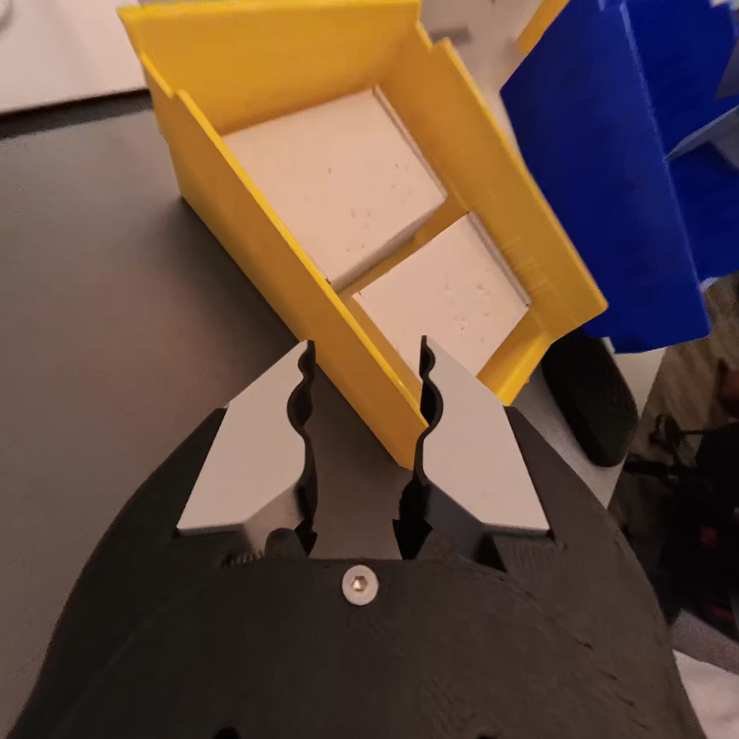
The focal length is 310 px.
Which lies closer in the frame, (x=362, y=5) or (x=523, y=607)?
(x=523, y=607)

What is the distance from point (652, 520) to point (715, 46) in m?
2.178

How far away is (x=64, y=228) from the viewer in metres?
0.185

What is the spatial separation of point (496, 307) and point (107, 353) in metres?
0.283

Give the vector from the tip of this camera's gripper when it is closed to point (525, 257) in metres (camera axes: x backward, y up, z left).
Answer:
(-0.126, 0.086, -0.141)

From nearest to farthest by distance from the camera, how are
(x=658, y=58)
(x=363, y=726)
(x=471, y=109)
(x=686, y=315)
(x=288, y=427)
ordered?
(x=363, y=726) → (x=288, y=427) → (x=471, y=109) → (x=686, y=315) → (x=658, y=58)

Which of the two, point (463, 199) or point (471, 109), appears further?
point (463, 199)

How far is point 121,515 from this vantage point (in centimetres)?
6.5

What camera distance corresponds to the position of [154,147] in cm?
21.7

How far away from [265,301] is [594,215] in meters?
0.299

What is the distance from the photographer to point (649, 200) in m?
0.246

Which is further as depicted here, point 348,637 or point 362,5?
point 362,5

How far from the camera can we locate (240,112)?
7.73 inches

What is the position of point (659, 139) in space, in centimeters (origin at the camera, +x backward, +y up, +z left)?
(-22.6, 16.8, -21.2)

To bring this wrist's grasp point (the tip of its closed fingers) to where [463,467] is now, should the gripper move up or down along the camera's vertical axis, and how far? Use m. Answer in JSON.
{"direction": "down", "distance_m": 0.038}

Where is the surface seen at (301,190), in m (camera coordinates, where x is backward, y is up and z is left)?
(-0.202, 0.117, 0.044)

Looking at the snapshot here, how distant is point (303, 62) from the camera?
199 mm

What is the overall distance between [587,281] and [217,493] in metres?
0.305

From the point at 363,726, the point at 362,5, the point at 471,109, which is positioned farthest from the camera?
the point at 471,109

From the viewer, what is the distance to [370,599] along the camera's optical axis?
0.050 metres

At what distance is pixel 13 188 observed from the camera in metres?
0.178

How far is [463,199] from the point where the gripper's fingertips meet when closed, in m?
0.209

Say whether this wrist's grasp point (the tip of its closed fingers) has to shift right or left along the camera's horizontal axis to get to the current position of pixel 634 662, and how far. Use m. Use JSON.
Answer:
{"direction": "right", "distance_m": 0.039}

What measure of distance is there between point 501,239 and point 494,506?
10.91 inches

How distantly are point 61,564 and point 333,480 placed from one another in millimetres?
152

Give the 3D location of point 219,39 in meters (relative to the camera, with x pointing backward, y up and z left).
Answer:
(-0.155, 0.165, 0.075)

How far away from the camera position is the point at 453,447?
3.14 inches
